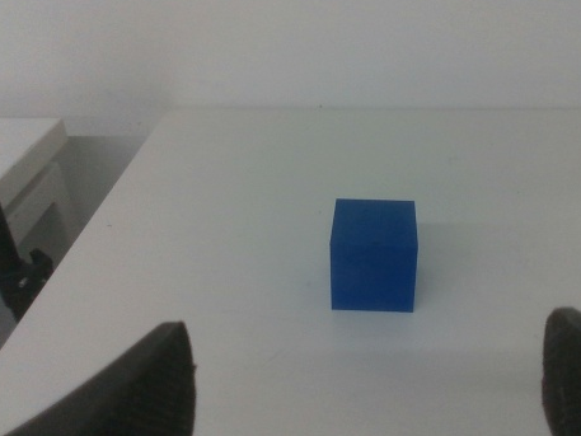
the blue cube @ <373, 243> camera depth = 12.8 in.
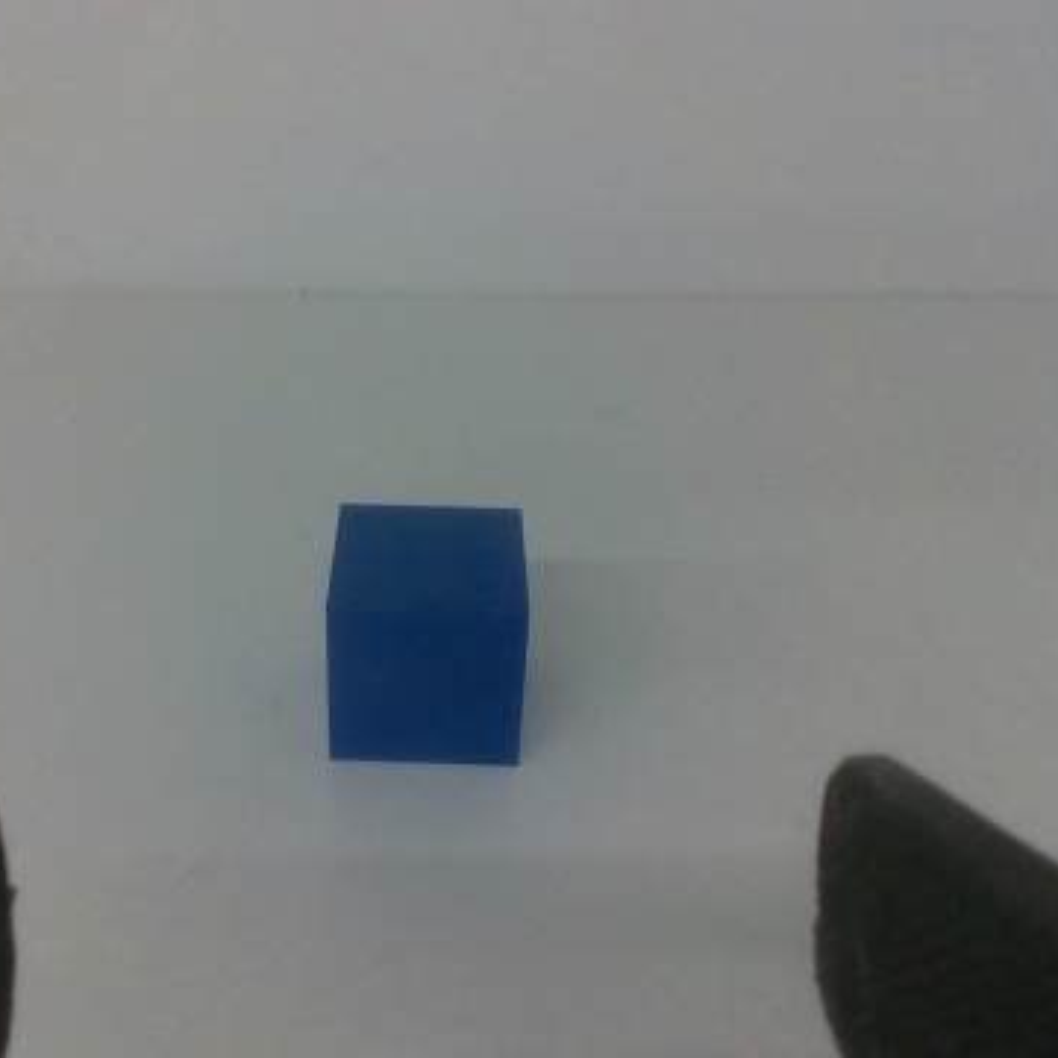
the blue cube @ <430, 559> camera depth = 13.4 in.
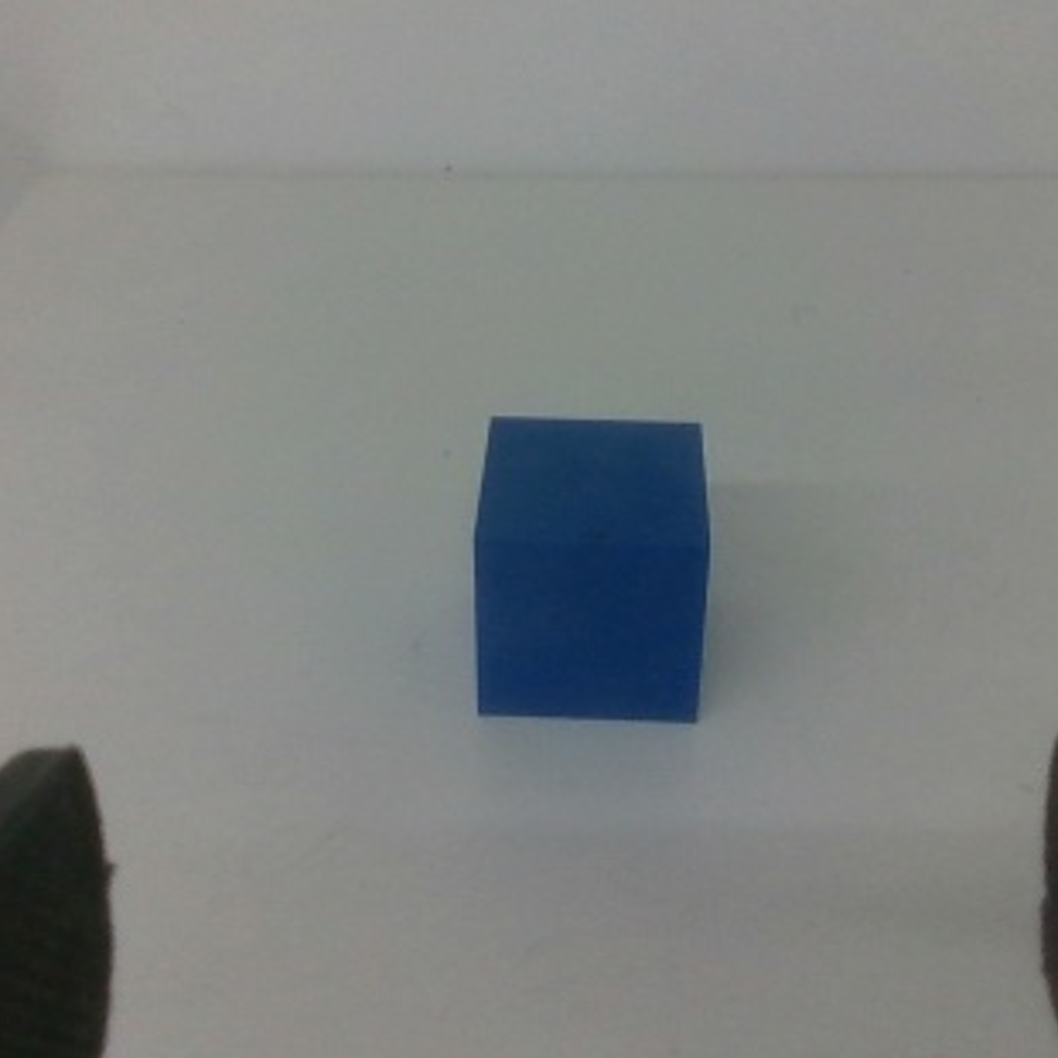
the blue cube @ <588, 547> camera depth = 12.8 in.
